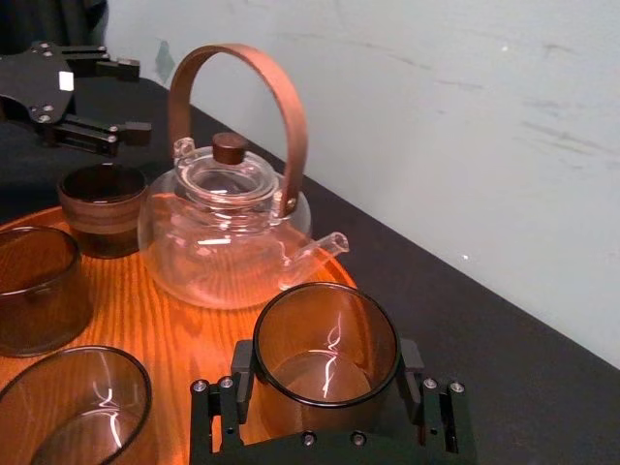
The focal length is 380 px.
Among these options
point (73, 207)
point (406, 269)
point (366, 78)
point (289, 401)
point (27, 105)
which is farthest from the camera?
point (366, 78)

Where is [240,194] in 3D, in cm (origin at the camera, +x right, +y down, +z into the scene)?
(-5.2, -3.2, 27.9)

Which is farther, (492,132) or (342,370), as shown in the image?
(492,132)

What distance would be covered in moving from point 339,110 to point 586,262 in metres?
0.30

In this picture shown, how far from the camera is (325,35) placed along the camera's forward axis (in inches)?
17.51

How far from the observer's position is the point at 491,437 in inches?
10.16

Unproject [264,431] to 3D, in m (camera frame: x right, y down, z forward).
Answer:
(-0.029, 0.118, 0.231)

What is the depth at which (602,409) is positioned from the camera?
293 millimetres

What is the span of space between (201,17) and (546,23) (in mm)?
495

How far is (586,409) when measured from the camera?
291 millimetres

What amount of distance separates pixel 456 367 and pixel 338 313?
154 mm

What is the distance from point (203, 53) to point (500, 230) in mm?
309

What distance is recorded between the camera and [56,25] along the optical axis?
2.500ft

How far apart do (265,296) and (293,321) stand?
101 millimetres

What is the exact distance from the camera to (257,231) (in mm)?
276

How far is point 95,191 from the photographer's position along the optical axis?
0.34m

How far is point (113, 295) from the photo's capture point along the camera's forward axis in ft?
0.98

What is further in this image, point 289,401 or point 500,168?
point 500,168

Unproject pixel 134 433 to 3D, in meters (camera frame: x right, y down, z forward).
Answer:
(-0.077, 0.085, 0.164)

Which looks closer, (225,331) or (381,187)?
(225,331)

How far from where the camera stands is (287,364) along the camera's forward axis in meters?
0.21

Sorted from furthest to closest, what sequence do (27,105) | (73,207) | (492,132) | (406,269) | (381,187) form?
(381,187), (406,269), (492,132), (73,207), (27,105)

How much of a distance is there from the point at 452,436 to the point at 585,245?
0.889 feet
